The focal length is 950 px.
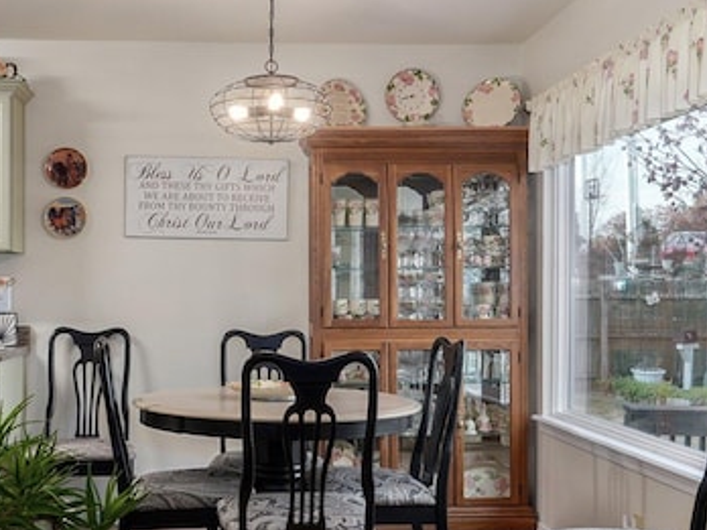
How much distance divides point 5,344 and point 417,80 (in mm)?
2537

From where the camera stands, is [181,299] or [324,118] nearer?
[324,118]

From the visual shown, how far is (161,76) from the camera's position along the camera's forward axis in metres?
4.93

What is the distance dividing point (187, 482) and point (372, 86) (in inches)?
98.7

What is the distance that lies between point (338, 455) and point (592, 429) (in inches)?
48.4

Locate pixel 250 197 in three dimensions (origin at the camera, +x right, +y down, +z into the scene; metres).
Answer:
(-0.54, -0.35, 4.98)

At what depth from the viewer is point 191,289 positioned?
492 centimetres

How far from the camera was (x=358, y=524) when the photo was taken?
2888 millimetres

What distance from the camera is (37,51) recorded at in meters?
4.83

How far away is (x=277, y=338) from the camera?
15.4 feet

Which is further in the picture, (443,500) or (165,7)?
(165,7)

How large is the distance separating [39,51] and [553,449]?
10.7ft

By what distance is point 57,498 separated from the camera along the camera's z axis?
186 centimetres

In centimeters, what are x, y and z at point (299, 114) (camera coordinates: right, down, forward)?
(-21, -59, 373)

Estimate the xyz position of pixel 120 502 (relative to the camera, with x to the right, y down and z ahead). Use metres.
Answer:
(-0.47, 0.49, 1.89)

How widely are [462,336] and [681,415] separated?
1309mm

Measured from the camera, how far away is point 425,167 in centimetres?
476

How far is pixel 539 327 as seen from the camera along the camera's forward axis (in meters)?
4.85

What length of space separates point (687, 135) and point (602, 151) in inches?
29.3

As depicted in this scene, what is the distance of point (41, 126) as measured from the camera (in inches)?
190
